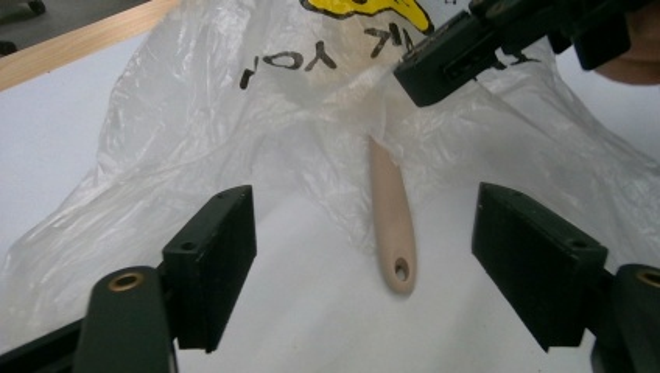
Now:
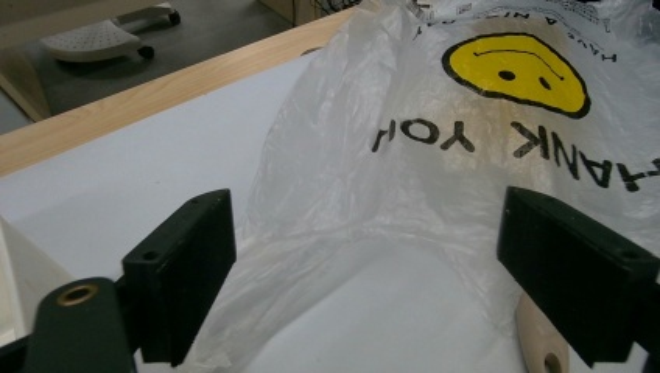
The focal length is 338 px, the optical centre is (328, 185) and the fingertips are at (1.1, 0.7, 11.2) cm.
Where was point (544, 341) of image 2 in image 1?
[394, 244]
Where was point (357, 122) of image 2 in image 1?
[217, 57]
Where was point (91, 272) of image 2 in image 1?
out of view
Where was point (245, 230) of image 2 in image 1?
[97, 179]
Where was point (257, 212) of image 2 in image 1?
[111, 159]
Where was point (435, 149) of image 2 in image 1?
[299, 73]
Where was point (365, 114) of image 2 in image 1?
[224, 49]
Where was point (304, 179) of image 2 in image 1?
[168, 126]
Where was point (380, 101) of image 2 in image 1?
[240, 35]
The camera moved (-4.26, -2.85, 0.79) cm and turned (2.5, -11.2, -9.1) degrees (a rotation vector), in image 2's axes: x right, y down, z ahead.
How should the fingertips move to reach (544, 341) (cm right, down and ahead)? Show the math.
Same point in image 1: (394, 244)
Lens distortion: small
Without the rotation = (394, 244) rotated by (-2.5, 11.2, 9.1) degrees = (455, 279)
Parallax in x = 455 - 544 = -89 px
Pixels from centre = 455 - 328 = 127 px
Depth = (focal length * move right - pixels from centre * move ahead) / parallax = (338 * (-4.26) - 127 * 0.79) / (-89) = (-1439.88 - 100.33) / (-89) = -1540.21 / (-89) = 17.3 cm
Right of the camera = (x - centre x) * depth / focal length = (544 - 328) * 17.3 / 338 = 11.1 cm
Down from the camera = (y - centre y) * depth / focal length = (341 - 185) * 17.3 / 338 = 8.0 cm
From the fingertips = (right, down, depth) - fingertips = (11.1, 8.0, 17.3) - (1.1, 0.7, 11.2) = (10.0, 7.3, 6.1) cm
Between the fingers? no
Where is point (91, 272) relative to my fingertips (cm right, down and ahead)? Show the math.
Same point in image 1: out of view, so can't triangulate
Depth by eye: about 21.6 cm
Right of the camera: about -15.4 cm
Down from the camera: about 5.6 cm
From the fingertips = (right, down, depth) - fingertips = (-15.4, 5.6, 21.6) - (1.1, 0.7, 11.2) = (-16.5, 4.9, 10.4) cm
Between the fingers? no
